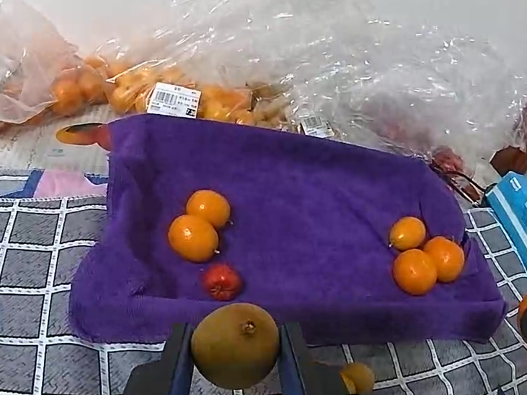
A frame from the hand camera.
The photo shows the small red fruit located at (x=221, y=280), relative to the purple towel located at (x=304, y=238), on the left.
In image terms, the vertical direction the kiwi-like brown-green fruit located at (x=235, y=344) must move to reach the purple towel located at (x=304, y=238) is up.
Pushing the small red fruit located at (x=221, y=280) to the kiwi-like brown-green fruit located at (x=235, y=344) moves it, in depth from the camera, closer
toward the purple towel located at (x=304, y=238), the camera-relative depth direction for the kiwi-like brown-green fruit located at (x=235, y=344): farther
